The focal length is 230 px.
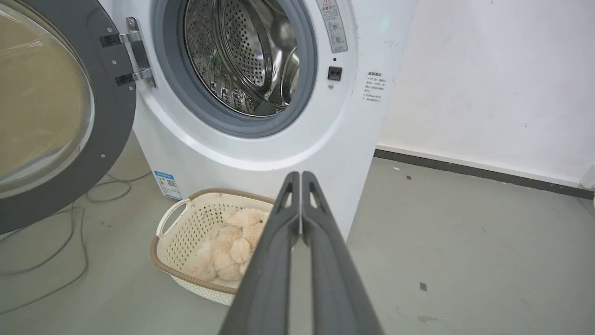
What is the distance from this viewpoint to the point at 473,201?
32.71 inches

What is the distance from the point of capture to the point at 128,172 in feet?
2.95

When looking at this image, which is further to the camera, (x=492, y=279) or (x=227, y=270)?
(x=492, y=279)

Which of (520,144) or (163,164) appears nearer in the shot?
(163,164)

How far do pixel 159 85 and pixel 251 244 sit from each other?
41.3 centimetres

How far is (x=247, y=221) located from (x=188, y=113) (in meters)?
0.29

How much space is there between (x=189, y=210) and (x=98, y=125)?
26.9 centimetres

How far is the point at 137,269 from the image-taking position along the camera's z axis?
0.59 metres

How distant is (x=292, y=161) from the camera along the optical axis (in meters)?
0.51

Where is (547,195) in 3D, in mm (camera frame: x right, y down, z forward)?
(1005, 112, 863)

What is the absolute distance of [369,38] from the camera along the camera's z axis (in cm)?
32.5

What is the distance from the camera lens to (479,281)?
1.952 feet

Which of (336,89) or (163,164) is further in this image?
(163,164)

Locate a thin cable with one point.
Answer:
(72, 230)

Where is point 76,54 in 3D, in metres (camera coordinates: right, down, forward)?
(-0.364, -0.187, 0.358)

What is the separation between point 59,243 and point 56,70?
0.58 metres

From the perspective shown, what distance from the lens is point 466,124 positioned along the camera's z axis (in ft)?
2.71

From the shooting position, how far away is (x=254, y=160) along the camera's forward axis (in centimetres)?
55.4
